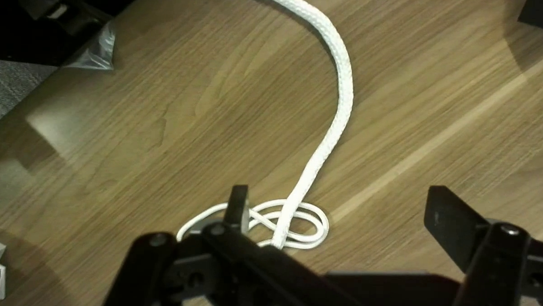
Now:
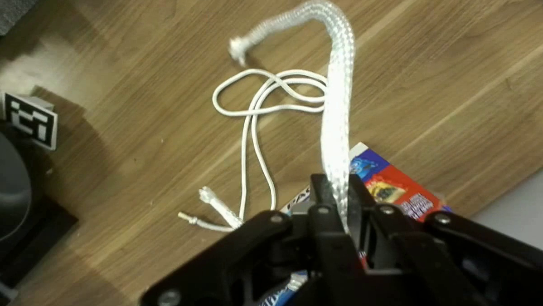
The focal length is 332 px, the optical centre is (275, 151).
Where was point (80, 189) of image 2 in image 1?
out of view
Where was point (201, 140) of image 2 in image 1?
hidden
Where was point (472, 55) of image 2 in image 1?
[530, 192]
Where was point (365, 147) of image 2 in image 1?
hidden
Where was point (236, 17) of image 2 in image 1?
[237, 147]
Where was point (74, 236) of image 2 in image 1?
out of view
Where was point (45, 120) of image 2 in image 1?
out of view
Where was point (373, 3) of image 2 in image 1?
[407, 133]
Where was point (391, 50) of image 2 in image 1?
[428, 186]
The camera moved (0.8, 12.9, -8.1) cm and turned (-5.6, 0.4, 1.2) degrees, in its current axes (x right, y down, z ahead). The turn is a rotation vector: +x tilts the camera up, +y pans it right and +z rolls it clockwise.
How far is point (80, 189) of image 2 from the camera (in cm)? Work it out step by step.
Match in image 1: out of view, so can't triangulate
Estimated depth ≈ 46.8 cm
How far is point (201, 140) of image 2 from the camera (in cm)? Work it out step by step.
Match in image 1: hidden, so can't triangulate
Estimated depth ≈ 45.5 cm
